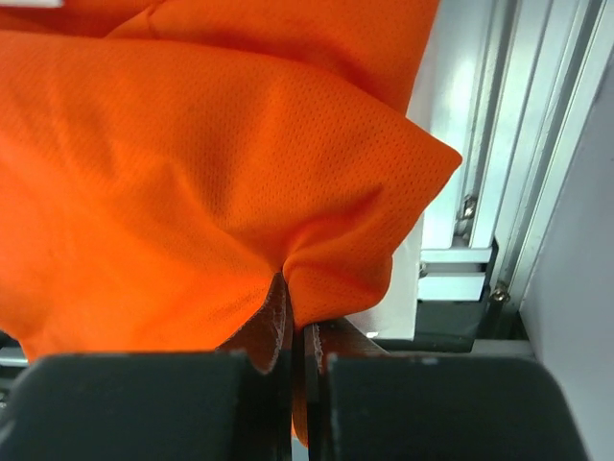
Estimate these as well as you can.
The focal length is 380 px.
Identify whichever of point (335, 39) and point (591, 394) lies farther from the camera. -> point (591, 394)
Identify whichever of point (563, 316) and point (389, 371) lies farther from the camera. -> point (563, 316)
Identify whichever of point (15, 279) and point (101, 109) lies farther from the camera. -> point (15, 279)
